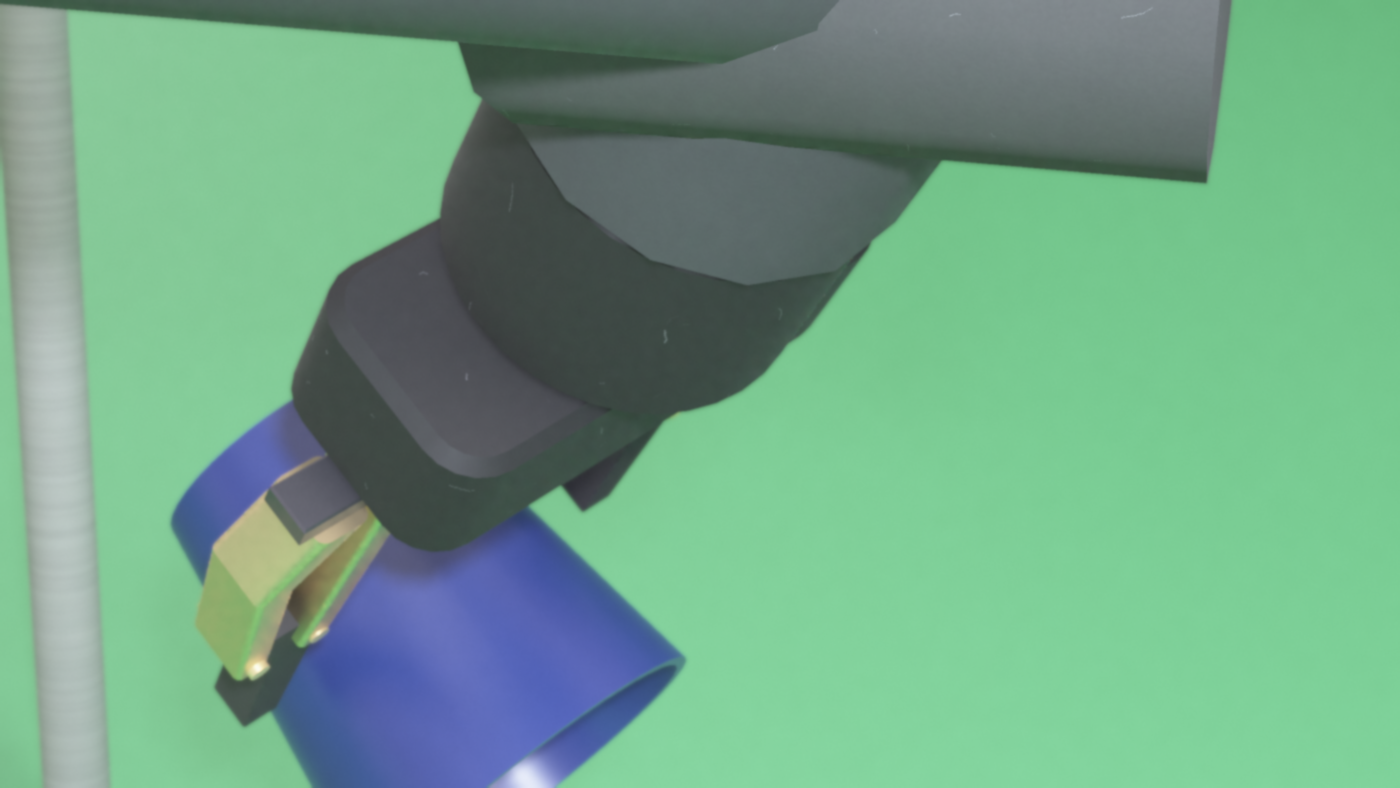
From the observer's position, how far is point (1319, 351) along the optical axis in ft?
5.863

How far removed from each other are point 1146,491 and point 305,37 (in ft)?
4.513

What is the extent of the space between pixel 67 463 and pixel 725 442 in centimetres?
63.2

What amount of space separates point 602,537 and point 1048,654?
27.2 centimetres

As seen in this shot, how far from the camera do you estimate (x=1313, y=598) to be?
1.391 m

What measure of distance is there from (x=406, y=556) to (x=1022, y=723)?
72.0 cm

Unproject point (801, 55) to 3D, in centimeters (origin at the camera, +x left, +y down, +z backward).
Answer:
(-1.4, -4.5, -34.2)

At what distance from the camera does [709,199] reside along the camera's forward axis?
1.277 ft

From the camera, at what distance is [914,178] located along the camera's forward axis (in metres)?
0.402

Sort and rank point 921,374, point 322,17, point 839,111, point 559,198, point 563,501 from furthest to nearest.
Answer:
1. point 921,374
2. point 563,501
3. point 559,198
4. point 839,111
5. point 322,17

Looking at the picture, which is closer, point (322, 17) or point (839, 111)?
point (322, 17)

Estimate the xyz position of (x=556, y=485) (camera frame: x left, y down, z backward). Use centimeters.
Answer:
(2.7, 1.7, -47.6)

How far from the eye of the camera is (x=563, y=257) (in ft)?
1.371

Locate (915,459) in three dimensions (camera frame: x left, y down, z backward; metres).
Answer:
(-0.133, 0.040, -1.569)

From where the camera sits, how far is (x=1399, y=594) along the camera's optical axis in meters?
1.399

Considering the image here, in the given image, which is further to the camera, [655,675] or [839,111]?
[655,675]

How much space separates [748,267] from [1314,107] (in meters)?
2.179

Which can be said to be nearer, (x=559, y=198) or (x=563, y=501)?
(x=559, y=198)

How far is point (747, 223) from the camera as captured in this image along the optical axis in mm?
394

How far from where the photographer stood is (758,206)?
15.34 inches

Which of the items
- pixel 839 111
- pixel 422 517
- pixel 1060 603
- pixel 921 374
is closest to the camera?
pixel 839 111

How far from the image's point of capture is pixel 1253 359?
1.767 m

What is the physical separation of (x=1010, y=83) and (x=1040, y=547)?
1125mm
